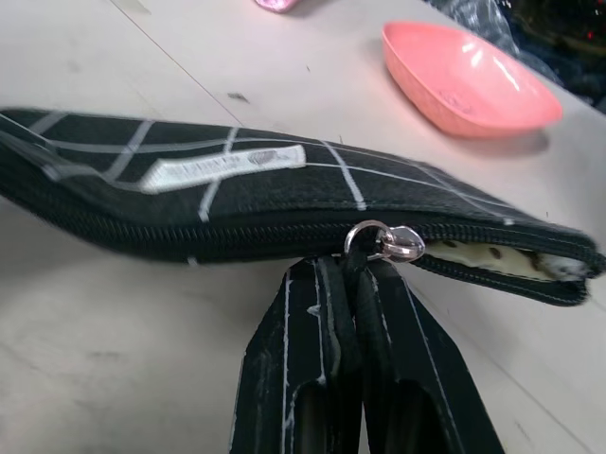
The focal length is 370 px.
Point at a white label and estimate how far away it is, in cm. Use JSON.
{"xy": [169, 174], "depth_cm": 10.3}
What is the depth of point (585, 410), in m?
0.16
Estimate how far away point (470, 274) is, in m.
0.10
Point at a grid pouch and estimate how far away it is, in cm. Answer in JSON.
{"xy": [144, 188], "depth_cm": 9.5}
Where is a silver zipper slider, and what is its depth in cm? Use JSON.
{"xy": [401, 245], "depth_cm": 8.7}
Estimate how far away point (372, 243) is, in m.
0.09
